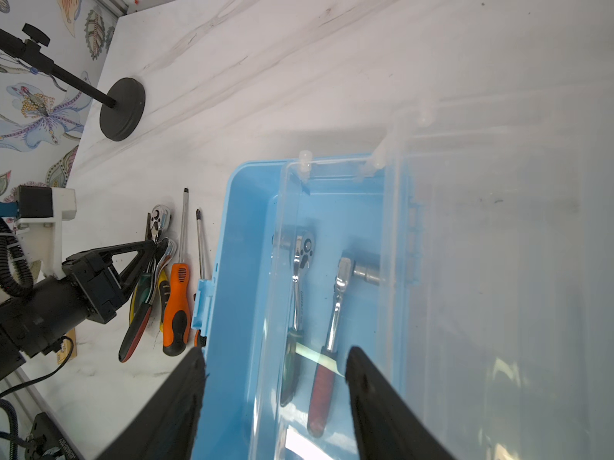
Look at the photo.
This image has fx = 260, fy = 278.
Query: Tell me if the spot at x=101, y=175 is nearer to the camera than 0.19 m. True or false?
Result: False
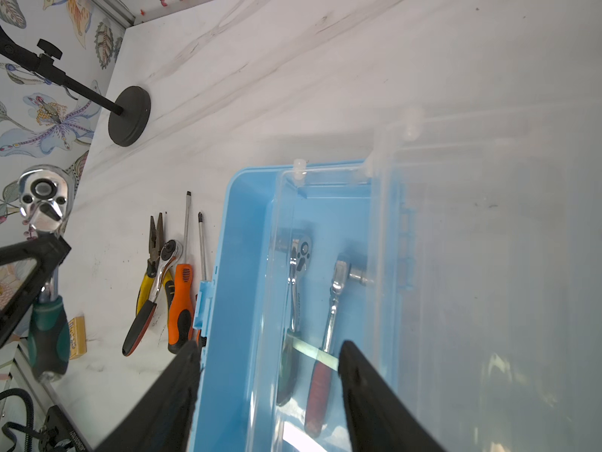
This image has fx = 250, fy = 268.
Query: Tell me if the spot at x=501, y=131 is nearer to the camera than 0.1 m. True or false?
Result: False
